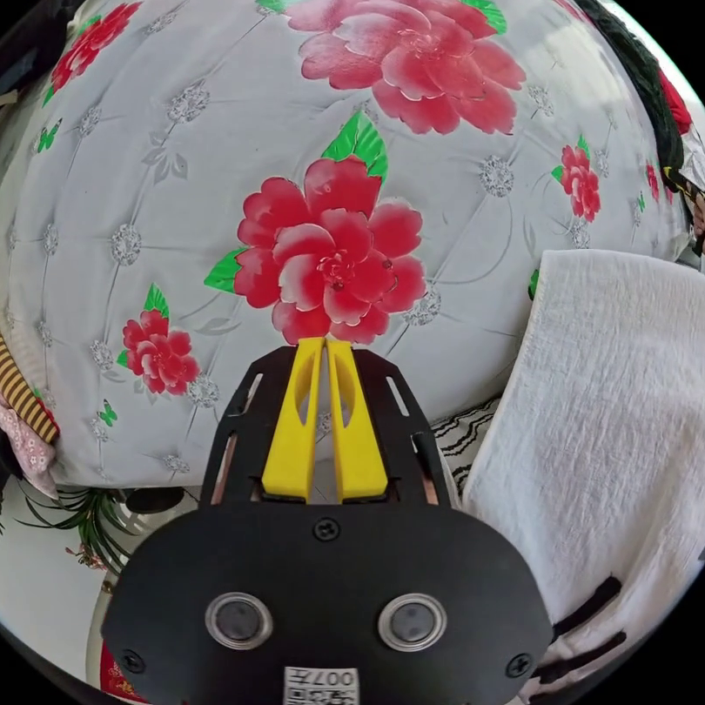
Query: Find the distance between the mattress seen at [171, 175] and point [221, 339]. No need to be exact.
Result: 15 cm
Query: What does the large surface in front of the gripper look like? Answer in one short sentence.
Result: It is a pale grey or white surface with a printed floral pattern.
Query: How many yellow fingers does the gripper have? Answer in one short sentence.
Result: The gripper has two yellow fingers.
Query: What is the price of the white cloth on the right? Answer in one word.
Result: Unknown
